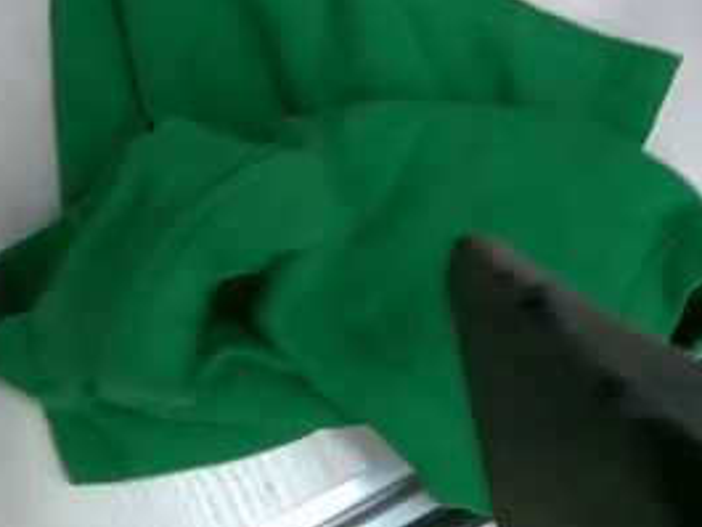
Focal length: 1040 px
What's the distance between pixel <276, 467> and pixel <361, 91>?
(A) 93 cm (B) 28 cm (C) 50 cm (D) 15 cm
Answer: (D)
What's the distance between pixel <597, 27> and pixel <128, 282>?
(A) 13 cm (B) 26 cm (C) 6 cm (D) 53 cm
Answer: (B)
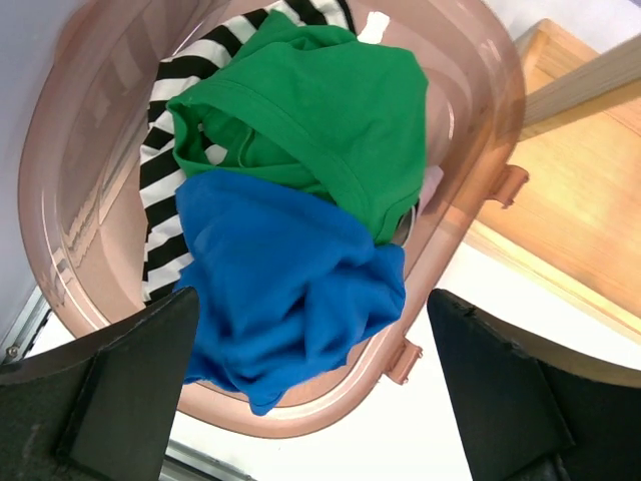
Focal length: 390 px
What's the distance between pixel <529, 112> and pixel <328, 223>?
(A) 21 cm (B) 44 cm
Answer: (A)
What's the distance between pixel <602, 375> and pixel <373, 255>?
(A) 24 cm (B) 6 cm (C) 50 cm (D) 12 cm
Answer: (A)
